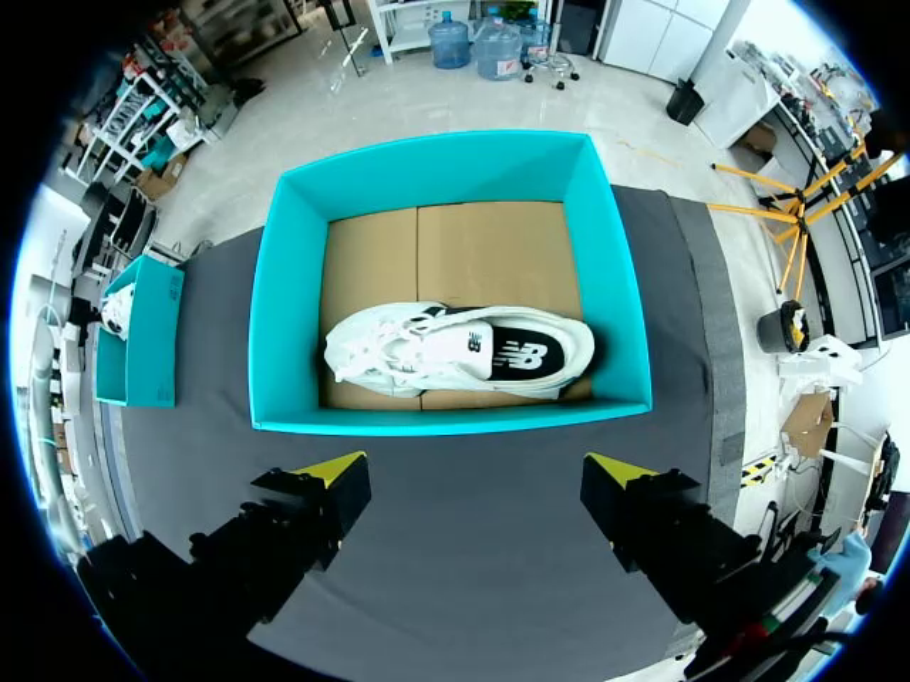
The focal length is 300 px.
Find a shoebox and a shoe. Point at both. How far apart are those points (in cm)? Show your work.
Shoebox: at (504, 216), depth ≈ 38.3 cm
Shoe: at (393, 348), depth ≈ 28.2 cm
Gap across the image ≈ 21.7 cm
Depth gap = 38.3 - 28.2 = 10.1 cm
Distance = √(gap across the image² + depth gap²) = √(21.7² + 10.1²) = 23.9 cm
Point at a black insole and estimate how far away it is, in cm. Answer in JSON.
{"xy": [526, 354], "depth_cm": 31.3}
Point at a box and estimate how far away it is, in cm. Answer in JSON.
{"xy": [418, 174], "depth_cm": 31.3}
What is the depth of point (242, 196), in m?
1.321
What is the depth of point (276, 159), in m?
1.340
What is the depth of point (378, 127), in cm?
132.5
